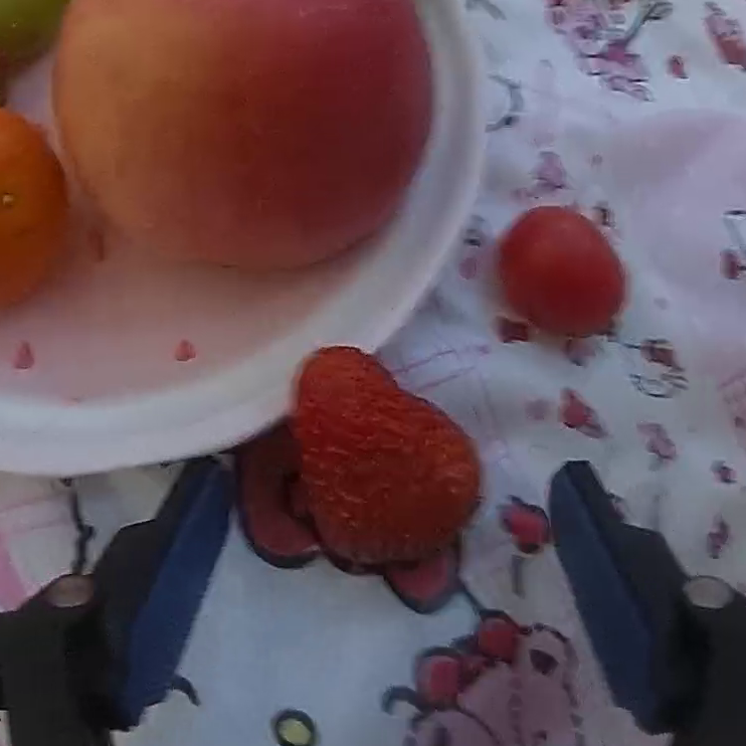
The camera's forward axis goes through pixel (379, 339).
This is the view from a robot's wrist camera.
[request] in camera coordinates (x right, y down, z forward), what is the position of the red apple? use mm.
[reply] (-22, -38, 88)
